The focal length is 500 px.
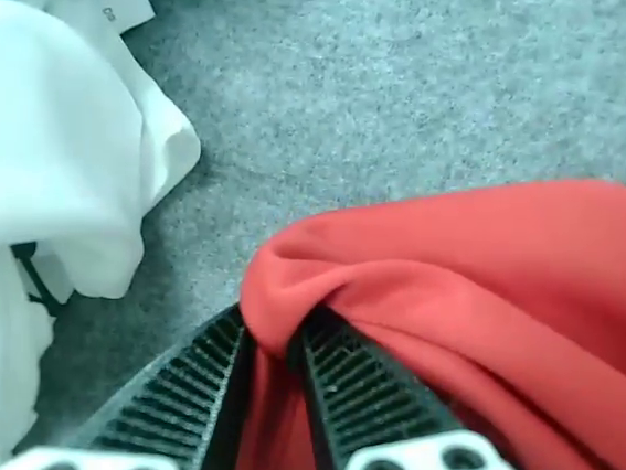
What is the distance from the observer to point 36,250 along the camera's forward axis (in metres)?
0.133

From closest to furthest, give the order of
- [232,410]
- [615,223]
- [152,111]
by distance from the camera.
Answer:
1. [232,410]
2. [615,223]
3. [152,111]

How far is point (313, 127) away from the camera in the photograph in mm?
155

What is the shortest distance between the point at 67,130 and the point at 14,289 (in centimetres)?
3.8

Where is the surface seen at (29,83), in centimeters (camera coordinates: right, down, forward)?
(-6.2, -3.3, 10.8)

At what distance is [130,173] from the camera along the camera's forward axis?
0.138 m

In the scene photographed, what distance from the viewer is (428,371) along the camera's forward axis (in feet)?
0.397

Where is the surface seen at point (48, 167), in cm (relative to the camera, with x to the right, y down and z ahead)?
(-5.5, -1.4, 10.4)

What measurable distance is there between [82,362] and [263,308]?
2.58 inches

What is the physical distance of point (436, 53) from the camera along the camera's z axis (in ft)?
0.511

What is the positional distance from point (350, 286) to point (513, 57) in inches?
3.51

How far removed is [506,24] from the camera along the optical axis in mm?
155

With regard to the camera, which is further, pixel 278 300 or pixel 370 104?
pixel 370 104

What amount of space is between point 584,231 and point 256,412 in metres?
0.091

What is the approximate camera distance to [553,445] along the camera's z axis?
0.387 ft

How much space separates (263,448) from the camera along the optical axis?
0.411ft

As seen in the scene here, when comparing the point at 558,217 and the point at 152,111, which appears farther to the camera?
the point at 152,111

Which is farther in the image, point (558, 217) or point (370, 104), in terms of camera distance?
point (370, 104)

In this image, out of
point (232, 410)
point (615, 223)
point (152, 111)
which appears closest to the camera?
point (232, 410)

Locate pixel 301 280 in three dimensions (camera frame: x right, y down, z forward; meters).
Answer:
(-0.003, 0.011, 0.120)

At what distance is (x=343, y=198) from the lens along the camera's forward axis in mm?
149
